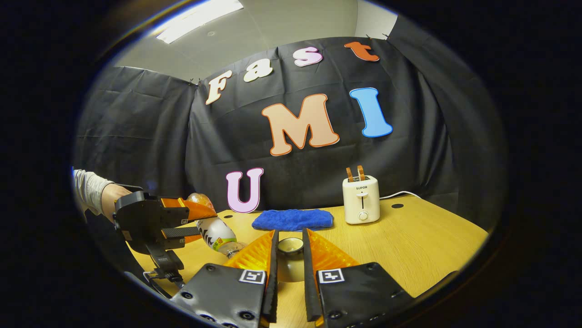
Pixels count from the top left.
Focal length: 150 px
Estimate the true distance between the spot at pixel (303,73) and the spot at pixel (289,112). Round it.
34 centimeters

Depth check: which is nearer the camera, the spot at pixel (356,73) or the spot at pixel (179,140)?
the spot at pixel (356,73)

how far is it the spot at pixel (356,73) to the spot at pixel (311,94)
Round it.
31 centimeters

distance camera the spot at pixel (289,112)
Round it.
73 centimeters

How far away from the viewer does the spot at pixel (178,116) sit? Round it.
90 centimeters

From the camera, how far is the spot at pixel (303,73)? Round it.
72 centimeters

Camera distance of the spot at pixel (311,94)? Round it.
70 centimeters

